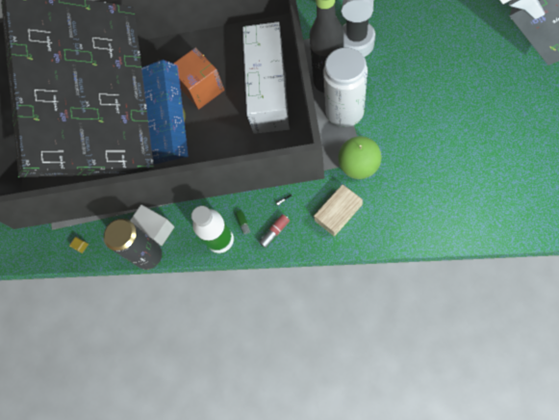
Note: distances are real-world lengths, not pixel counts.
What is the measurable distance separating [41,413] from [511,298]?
5.535 feet

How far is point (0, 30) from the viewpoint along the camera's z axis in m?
1.01

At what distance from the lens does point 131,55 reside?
2.892 ft

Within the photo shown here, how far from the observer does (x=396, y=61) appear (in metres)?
1.00

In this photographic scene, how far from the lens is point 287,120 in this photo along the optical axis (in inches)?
36.98

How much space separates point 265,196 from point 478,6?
58.8 centimetres

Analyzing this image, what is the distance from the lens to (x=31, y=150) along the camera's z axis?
769 millimetres

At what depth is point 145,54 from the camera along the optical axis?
3.520 ft

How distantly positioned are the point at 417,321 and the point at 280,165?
110.2cm

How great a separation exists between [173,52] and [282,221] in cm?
45.5

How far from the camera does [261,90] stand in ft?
3.02

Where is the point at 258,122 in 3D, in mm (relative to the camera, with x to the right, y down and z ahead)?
(-39, -162, 939)

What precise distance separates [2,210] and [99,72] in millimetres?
296

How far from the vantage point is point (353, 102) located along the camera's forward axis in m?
0.88

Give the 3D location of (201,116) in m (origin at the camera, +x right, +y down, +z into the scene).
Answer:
(-0.155, -0.187, 1.004)

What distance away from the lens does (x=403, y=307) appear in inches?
69.17

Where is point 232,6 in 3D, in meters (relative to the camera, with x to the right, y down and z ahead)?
(-0.096, -0.415, 1.029)

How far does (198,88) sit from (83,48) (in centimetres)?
21.4
